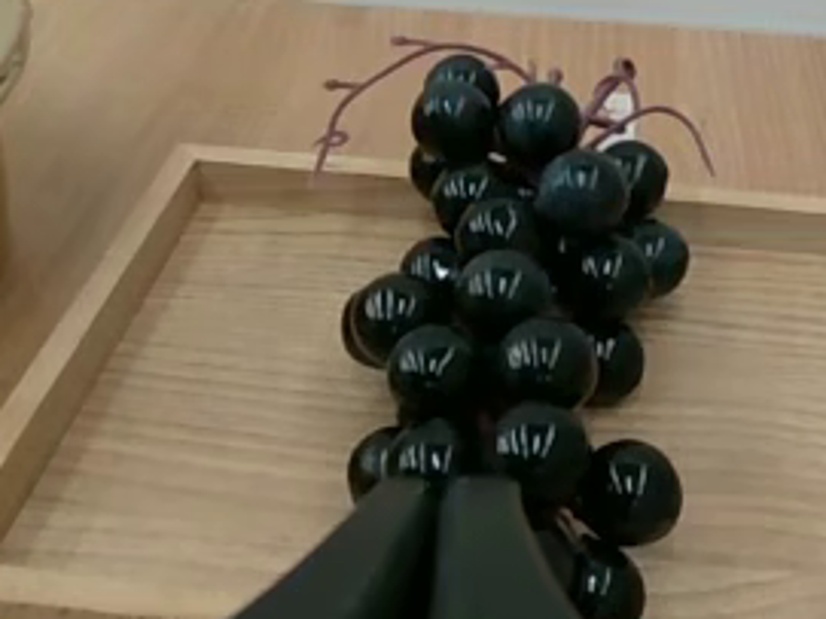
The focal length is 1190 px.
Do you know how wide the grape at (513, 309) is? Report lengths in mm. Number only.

20

